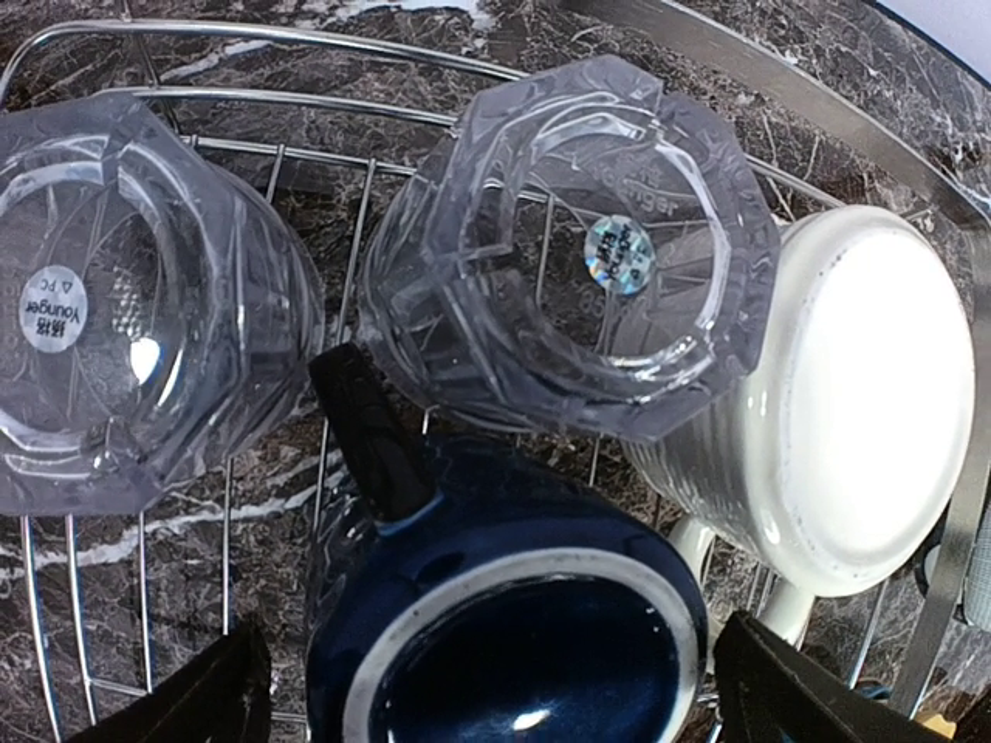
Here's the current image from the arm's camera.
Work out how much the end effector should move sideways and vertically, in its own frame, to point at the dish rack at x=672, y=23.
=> To line the gripper up with the dish rack at x=672, y=23 in its own frame, it should move 3.7 cm to the right and 11.7 cm up.
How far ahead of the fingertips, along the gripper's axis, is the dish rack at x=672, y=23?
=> Roughly 4.9 cm.
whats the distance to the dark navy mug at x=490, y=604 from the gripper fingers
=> About 2.0 cm from the dark navy mug at x=490, y=604.
